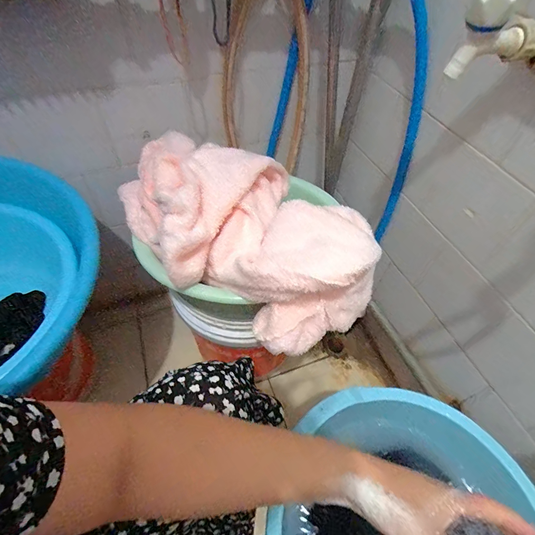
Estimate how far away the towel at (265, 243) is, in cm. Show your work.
Opposite edges: (137, 171), (363, 313)
Actual size: about 38.3 cm
Apparent size = sqrt((363 - 137)^2 + (313 - 171)^2) = 267 px
Focal length: about 330 px
Distance = focal length * actual size / apparent size = 330 * 38.3 / 267 = 47.3 cm
